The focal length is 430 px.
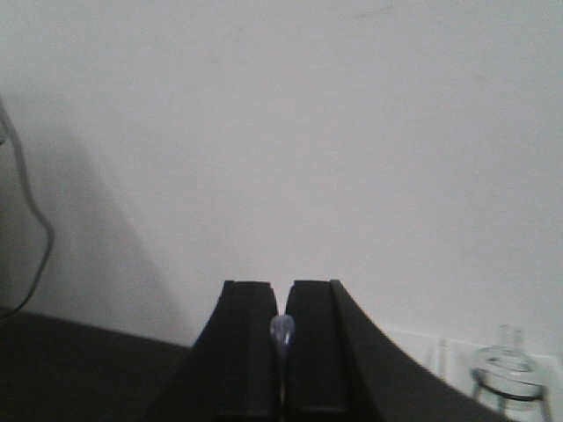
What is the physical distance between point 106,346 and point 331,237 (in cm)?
52.3

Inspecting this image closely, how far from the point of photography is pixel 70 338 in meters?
0.94

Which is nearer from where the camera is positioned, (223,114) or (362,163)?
(362,163)

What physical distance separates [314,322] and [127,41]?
906 millimetres

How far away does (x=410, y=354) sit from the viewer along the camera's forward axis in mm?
693

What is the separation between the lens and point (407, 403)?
0.07 meters

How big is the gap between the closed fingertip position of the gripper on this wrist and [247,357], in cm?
3.4

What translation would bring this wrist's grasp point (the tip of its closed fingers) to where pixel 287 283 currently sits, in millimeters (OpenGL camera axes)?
(11, -131, -686)

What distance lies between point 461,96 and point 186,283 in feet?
2.01

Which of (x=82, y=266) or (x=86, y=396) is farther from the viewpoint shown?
(x=82, y=266)

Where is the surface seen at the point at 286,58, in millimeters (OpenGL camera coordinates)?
(9, 245, -769)

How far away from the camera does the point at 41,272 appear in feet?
3.38

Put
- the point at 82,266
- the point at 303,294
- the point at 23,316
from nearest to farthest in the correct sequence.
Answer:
the point at 303,294 → the point at 82,266 → the point at 23,316

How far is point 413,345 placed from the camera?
71.2cm

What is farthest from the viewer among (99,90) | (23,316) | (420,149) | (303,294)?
(23,316)

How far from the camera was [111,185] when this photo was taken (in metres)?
0.93

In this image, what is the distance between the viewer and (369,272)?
2.449ft

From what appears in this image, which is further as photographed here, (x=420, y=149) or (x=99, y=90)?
(x=99, y=90)

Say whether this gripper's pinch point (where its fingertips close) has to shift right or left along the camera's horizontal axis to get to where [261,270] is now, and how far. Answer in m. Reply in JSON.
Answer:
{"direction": "left", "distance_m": 0.037}

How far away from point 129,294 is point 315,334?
938 millimetres

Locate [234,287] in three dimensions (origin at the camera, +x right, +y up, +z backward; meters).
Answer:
(-0.012, -0.024, -0.115)

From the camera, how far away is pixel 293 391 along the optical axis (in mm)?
73

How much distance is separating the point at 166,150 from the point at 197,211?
13.8cm

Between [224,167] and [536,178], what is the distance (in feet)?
1.70

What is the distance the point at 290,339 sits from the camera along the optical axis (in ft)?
0.31

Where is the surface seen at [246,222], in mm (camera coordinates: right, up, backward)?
(-65, -49, -823)

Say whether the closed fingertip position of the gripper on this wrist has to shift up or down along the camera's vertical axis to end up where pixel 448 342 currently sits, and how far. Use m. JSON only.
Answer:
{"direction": "down", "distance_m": 0.202}
